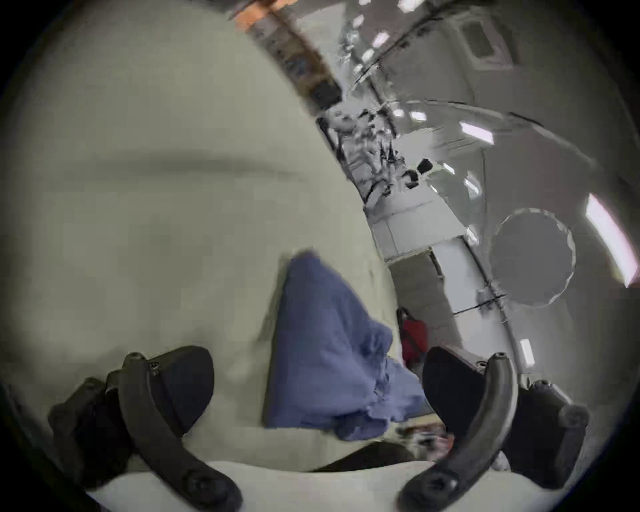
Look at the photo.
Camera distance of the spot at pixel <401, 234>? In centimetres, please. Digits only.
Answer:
310.2
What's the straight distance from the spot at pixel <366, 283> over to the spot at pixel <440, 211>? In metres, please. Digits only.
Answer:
3.323
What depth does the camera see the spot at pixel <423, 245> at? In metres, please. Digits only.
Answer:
2.736
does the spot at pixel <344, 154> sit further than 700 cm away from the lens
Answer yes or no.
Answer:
no
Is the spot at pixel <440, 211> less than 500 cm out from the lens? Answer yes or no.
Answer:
yes
